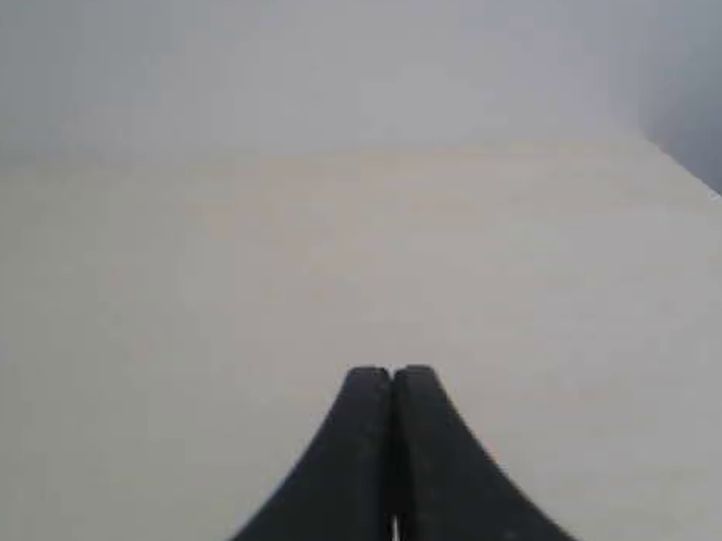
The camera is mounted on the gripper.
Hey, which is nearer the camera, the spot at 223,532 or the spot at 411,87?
spot at 223,532
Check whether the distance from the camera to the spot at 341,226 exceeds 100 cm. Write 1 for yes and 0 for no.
0
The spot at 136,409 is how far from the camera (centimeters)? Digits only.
42.7
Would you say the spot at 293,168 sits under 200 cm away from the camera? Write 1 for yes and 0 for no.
1
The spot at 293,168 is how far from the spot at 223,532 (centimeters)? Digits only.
39.2
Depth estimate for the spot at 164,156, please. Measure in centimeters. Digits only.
71.5
